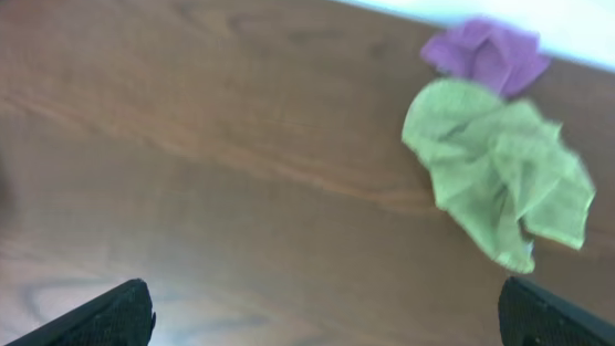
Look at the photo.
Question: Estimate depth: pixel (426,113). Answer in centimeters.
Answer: Approx. 52.6 centimeters.

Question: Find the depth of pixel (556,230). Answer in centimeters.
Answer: Approx. 49.9 centimeters.

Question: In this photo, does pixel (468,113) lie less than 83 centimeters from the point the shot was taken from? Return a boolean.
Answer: True

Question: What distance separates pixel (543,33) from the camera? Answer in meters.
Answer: Approx. 0.590 meters.

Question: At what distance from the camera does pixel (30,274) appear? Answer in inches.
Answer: Approx. 17.8 inches.

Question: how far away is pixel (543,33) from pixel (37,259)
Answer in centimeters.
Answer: Approx. 82.7 centimeters.

